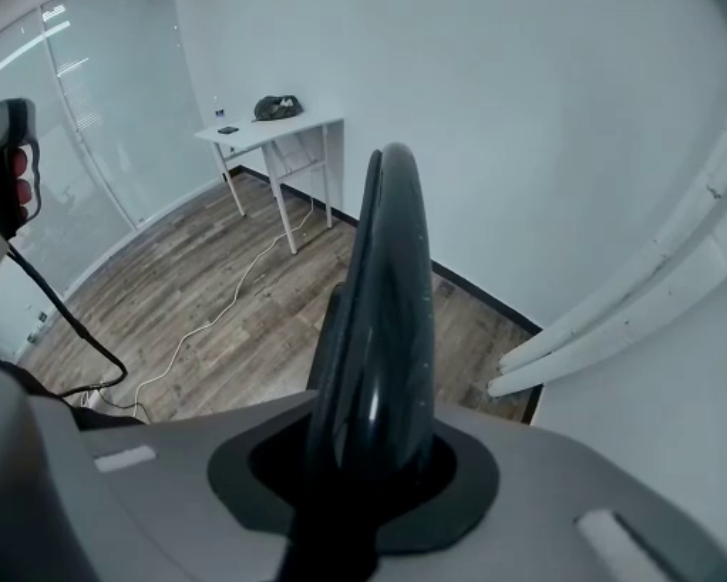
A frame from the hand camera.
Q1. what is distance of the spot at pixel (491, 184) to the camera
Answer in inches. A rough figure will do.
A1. 32

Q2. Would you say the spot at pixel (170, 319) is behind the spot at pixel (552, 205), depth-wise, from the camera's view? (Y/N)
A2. Y

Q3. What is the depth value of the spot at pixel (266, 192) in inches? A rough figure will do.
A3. 76

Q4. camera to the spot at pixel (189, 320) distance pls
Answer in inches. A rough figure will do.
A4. 45

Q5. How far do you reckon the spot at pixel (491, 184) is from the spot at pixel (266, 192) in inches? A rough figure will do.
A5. 78

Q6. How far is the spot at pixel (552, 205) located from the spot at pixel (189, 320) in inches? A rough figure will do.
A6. 79

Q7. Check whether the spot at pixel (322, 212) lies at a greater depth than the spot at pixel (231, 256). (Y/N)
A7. Y

